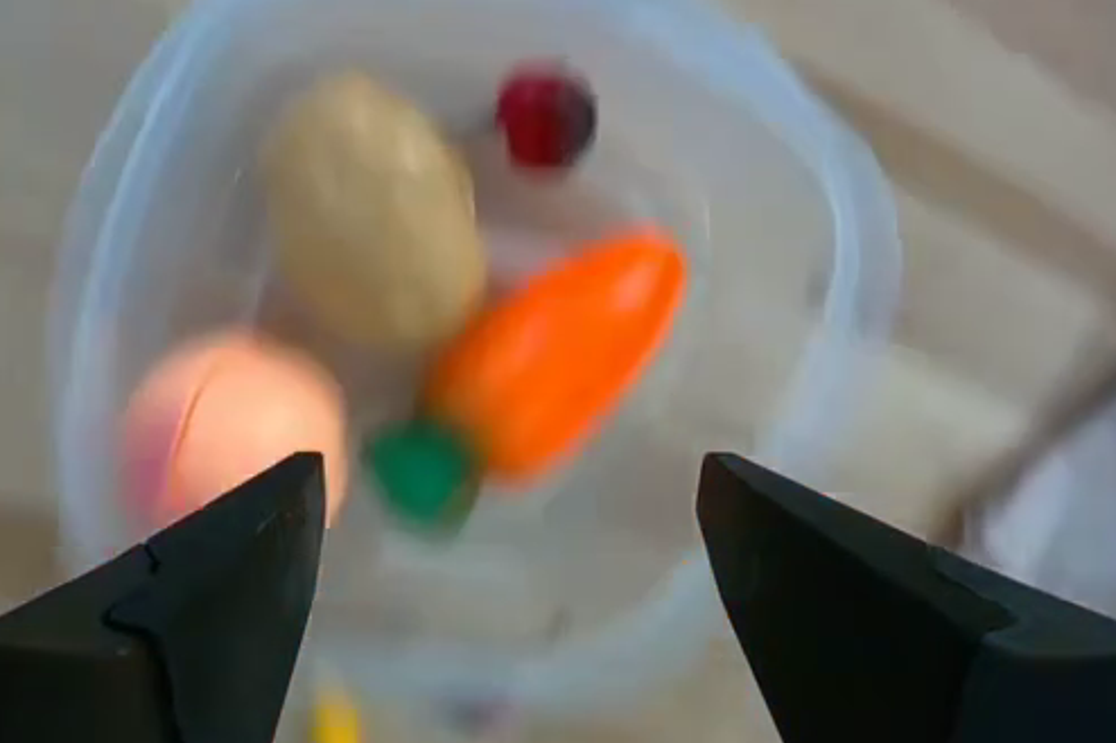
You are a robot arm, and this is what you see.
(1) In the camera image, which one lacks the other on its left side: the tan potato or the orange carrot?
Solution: the tan potato
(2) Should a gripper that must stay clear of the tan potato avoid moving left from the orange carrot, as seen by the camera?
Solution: yes
